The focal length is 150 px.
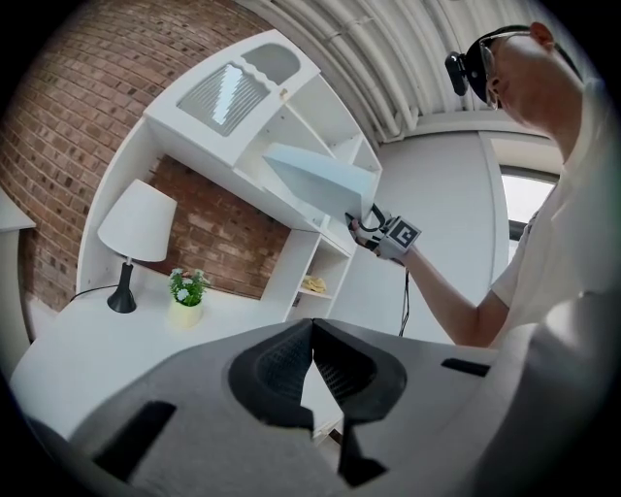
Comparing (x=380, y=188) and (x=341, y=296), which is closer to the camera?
(x=341, y=296)

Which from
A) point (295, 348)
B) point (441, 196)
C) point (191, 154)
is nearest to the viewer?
point (295, 348)

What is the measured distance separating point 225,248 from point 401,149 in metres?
1.81

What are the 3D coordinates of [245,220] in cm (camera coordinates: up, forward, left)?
(13.9, 68.7, 33.1)

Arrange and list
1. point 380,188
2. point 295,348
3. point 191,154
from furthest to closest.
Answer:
1. point 380,188
2. point 191,154
3. point 295,348

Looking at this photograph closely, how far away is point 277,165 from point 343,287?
3.263ft

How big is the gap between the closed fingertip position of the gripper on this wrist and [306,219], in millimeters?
464

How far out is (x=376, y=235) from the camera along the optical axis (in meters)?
0.29

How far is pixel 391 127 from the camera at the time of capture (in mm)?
999

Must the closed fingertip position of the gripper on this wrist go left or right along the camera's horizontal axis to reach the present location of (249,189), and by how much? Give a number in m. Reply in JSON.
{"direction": "left", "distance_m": 0.215}

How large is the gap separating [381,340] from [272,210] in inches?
23.32

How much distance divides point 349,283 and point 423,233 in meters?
0.65

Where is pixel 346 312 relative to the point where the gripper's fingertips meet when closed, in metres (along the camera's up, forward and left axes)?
(-0.421, 0.915, -0.249)

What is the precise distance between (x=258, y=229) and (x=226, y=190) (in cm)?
25.0

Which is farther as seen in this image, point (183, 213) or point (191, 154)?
point (183, 213)

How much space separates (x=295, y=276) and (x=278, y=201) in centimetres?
31.9

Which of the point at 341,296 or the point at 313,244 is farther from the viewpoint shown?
the point at 341,296

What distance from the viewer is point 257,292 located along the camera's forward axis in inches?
31.45

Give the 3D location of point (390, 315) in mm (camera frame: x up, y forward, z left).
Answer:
(-432, 824, -500)

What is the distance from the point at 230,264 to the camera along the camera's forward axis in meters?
0.67

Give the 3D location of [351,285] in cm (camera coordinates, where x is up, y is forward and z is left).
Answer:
(-28.7, 108.2, -30.2)

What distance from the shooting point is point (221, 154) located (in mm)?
304

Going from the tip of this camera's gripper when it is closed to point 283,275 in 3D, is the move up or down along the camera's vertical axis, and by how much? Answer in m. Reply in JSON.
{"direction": "down", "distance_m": 0.072}

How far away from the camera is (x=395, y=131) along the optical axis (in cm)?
102.5

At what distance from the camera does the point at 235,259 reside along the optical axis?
68.8 cm

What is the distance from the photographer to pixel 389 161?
1279 mm

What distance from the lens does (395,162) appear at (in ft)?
4.03
